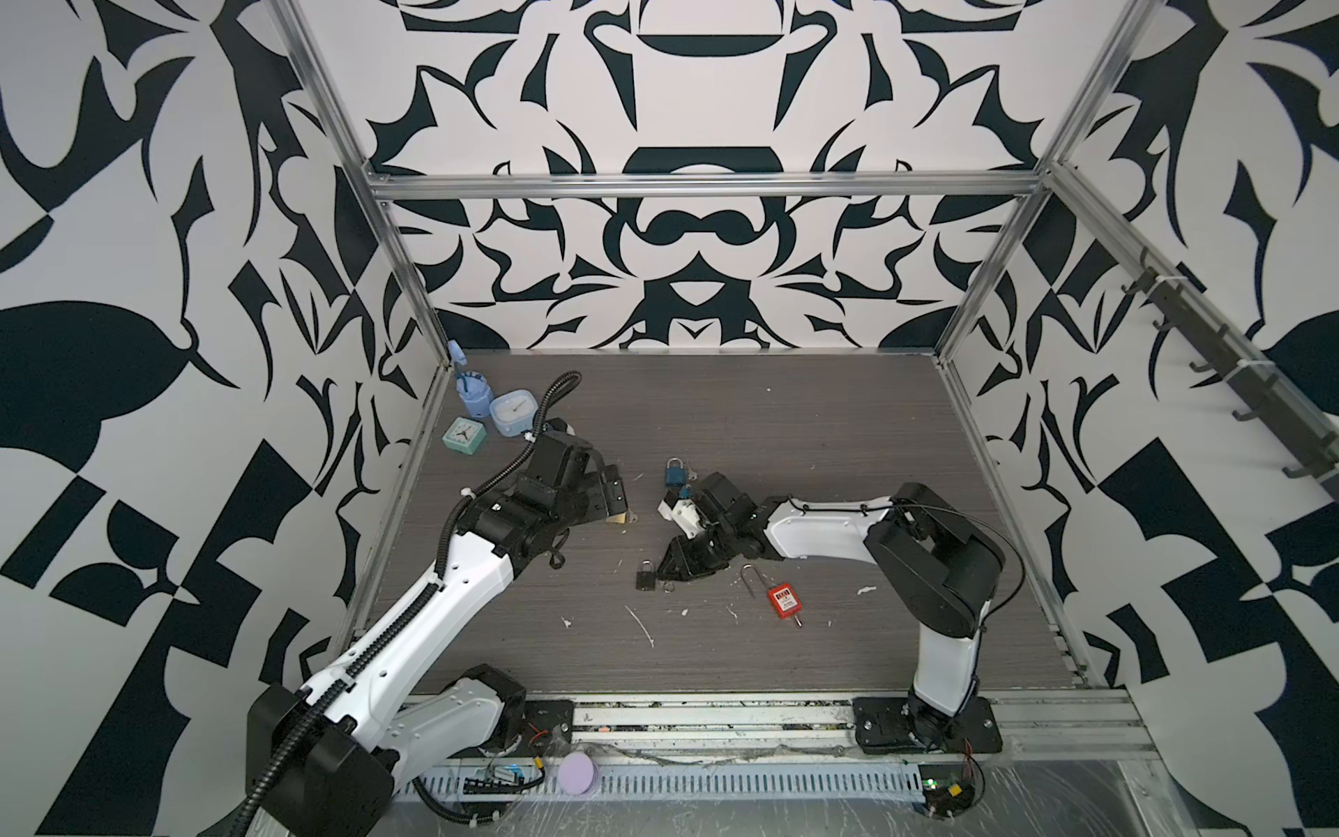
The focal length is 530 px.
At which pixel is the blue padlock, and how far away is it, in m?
(674, 477), 1.017 m
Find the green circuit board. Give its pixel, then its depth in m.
(501, 779), 0.720 m
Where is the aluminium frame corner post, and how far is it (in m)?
(292, 17), 0.751 m
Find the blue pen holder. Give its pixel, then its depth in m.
(475, 392), 1.061 m
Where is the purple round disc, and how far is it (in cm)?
(577, 774), 64.3 cm
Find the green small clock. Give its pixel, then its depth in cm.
(464, 434), 105.7 cm
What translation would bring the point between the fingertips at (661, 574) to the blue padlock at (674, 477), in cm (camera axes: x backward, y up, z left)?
-12.5, 14.7, -2.3
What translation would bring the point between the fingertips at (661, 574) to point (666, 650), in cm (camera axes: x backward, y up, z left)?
6.3, -9.9, -0.9
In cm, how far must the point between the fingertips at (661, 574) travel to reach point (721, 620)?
12.2
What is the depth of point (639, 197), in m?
1.01
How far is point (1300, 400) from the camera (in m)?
0.56
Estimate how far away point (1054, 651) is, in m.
0.84
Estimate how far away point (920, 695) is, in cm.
65.2
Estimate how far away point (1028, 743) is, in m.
0.74
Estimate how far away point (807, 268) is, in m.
1.11
